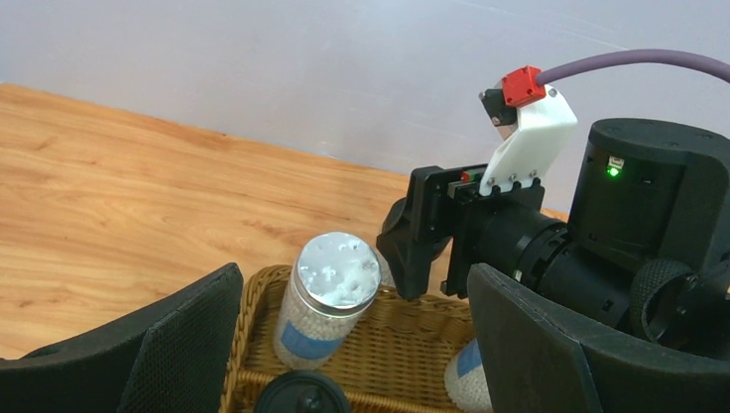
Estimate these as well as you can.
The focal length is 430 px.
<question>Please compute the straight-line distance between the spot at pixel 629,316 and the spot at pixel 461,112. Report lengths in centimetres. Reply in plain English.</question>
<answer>Roughly 34.3 centimeters in a straight line.</answer>
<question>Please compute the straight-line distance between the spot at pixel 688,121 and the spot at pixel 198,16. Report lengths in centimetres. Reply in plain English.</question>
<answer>Roughly 54.9 centimeters in a straight line.</answer>
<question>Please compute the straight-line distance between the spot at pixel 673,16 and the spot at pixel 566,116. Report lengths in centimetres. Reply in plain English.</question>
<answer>Roughly 25.7 centimeters in a straight line.</answer>
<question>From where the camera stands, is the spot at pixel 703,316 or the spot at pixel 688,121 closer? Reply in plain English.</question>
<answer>The spot at pixel 703,316 is closer.</answer>
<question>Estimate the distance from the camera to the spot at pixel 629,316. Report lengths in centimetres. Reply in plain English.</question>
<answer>About 20.0 centimeters from the camera.</answer>
